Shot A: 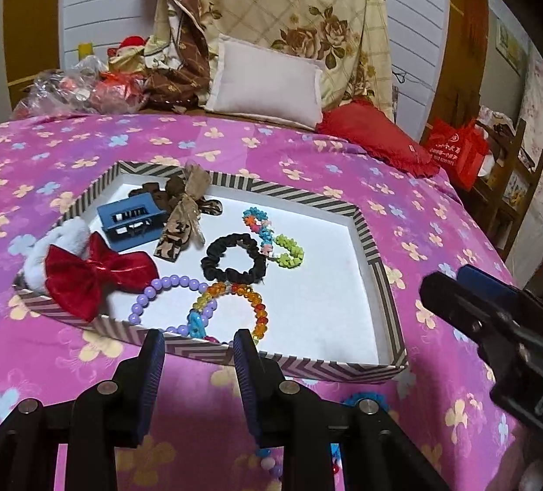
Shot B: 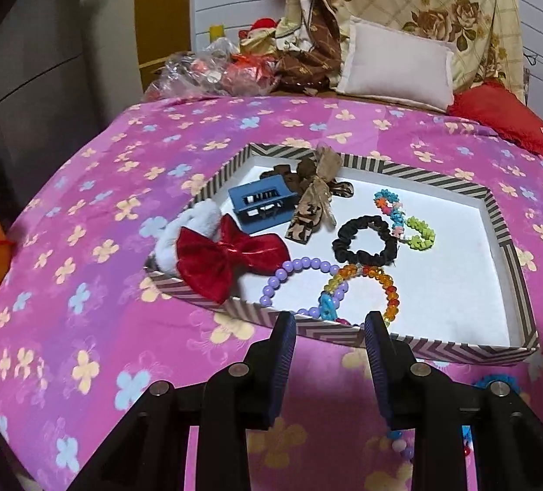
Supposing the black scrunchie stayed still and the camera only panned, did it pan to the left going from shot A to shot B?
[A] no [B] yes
[B]
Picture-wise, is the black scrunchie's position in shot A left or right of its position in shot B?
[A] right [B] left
[B]
